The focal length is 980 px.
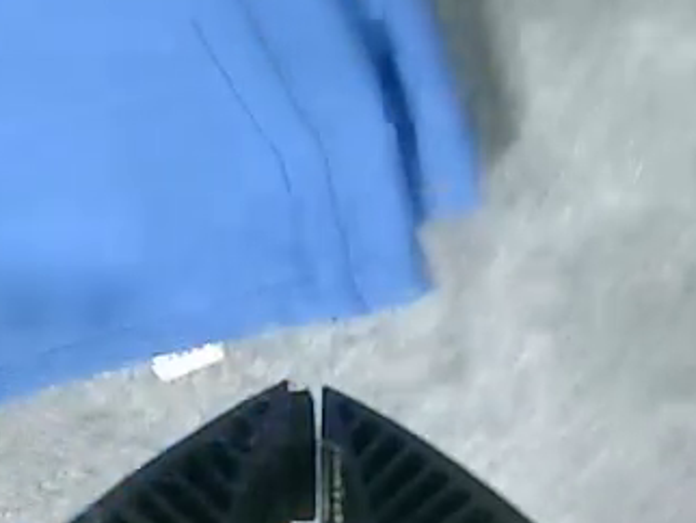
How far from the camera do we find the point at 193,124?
0.172m

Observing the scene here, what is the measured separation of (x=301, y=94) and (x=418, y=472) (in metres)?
0.076

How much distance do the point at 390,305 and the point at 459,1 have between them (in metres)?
0.058

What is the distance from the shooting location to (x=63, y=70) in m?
0.170

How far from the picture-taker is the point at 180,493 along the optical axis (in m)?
0.109

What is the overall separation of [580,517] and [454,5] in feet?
0.373

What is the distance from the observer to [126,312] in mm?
193

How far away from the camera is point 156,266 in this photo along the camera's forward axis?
0.614ft

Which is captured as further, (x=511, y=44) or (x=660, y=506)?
(x=660, y=506)

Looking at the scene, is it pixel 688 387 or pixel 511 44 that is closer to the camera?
pixel 511 44

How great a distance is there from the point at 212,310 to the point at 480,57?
7.1 centimetres

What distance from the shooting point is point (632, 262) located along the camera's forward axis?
0.583 feet

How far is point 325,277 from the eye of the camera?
0.602 feet

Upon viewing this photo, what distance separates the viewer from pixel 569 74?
0.530 feet

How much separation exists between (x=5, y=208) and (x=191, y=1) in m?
0.055

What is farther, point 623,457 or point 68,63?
point 623,457

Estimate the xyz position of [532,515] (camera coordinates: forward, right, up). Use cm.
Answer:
(21.0, 4.0, -5.5)

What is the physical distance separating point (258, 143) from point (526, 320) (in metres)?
0.060

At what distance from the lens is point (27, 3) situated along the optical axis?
16.4cm

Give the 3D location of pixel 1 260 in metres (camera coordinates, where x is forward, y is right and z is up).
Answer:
(0.189, -0.066, 0.000)

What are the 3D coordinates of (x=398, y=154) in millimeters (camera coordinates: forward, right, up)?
(169, 9, 18)
